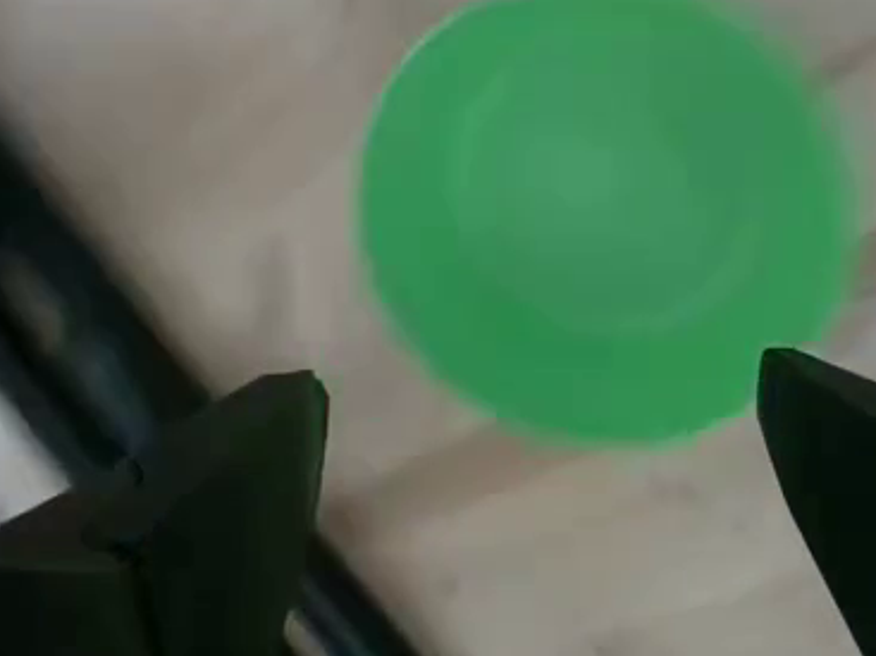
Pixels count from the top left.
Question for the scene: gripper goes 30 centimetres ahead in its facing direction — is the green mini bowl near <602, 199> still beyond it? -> No
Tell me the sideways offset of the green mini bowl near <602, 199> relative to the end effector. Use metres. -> Right by 0.032 metres
